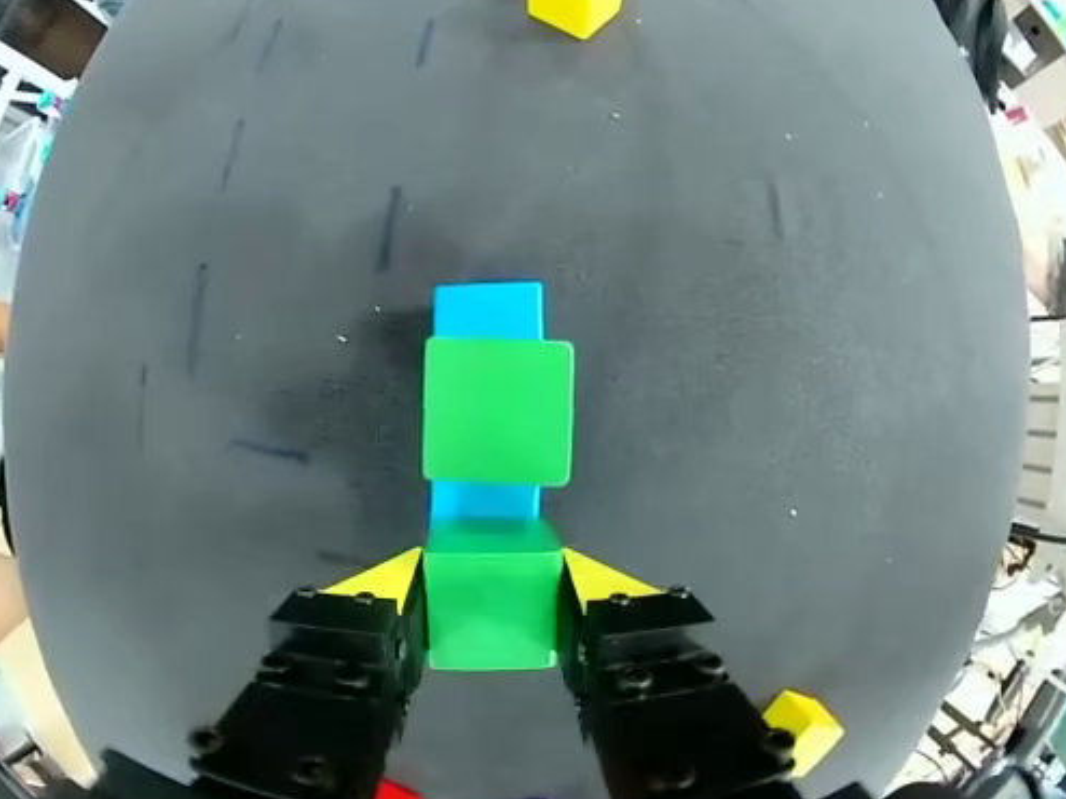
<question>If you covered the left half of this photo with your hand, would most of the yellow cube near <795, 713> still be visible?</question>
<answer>Yes.</answer>
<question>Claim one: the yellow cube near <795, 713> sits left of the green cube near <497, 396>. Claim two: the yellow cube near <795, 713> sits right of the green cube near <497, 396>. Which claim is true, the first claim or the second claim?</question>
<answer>The second claim.</answer>
